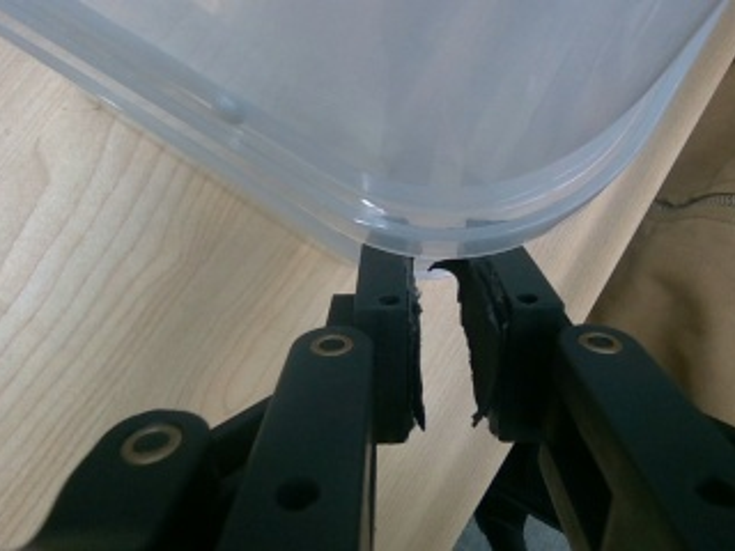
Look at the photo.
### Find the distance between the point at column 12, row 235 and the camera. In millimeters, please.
Estimated at 219 mm.

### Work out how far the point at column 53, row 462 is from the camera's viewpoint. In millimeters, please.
221 mm.

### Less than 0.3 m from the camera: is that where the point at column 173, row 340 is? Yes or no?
Yes

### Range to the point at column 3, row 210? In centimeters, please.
About 21.9 cm from the camera.

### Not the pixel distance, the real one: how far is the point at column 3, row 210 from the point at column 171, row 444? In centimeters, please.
Around 20.8 cm.

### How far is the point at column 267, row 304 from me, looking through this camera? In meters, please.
Maybe 0.232 m.

